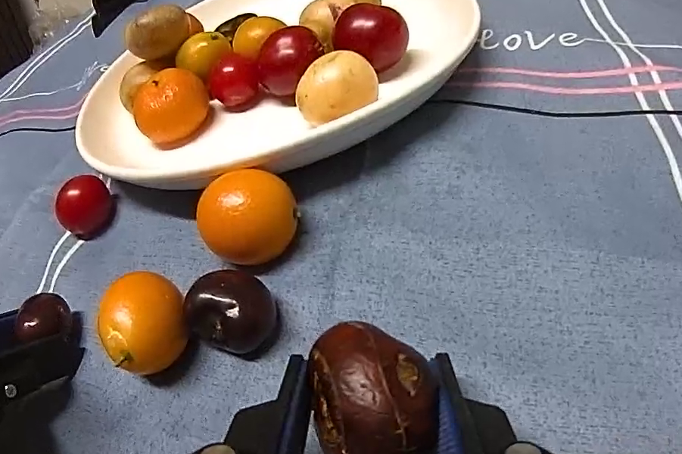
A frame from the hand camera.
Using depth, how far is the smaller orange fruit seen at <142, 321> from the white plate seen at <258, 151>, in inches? 3.0 inches
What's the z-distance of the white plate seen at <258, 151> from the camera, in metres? I'd estimate 0.173 metres.
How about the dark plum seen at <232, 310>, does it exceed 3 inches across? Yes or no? No.
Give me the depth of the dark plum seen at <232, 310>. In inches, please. Looks like 5.6 inches.
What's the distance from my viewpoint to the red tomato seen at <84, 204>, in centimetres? It's about 20.4 centimetres away.
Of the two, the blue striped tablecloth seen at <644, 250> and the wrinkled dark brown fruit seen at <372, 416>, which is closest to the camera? Looks like the wrinkled dark brown fruit.
